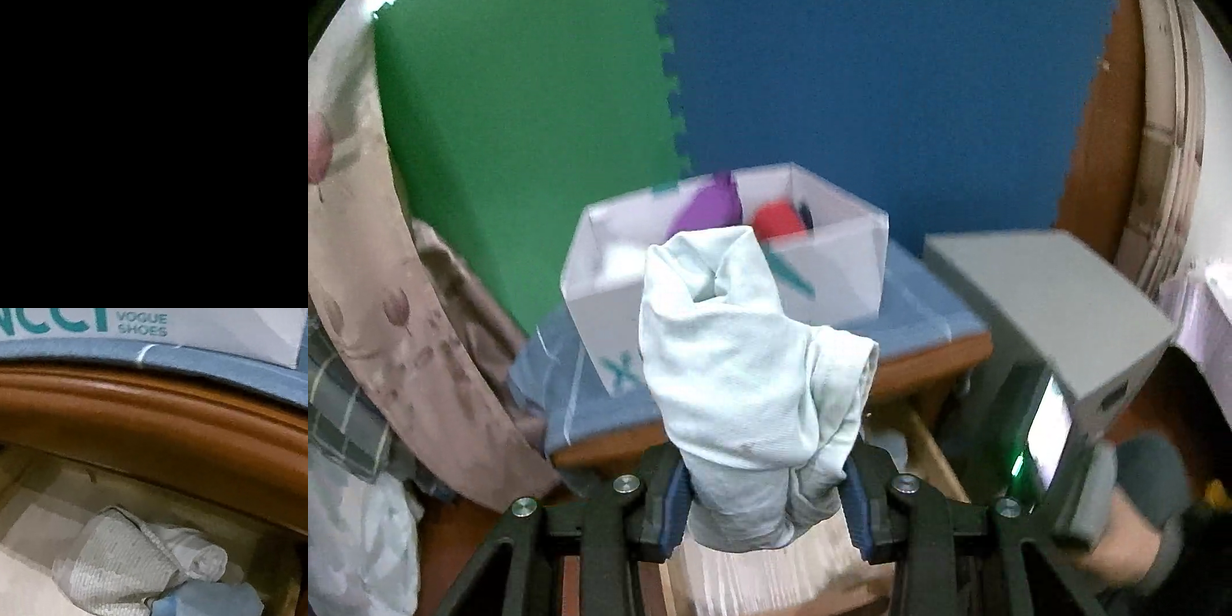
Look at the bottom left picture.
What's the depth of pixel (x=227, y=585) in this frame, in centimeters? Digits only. 25.0
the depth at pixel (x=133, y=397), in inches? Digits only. 5.9
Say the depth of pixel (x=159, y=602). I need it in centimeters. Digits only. 23.3
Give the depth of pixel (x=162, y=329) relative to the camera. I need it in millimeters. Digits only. 190
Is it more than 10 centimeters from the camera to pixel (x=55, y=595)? Yes
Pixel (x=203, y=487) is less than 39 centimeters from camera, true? Yes
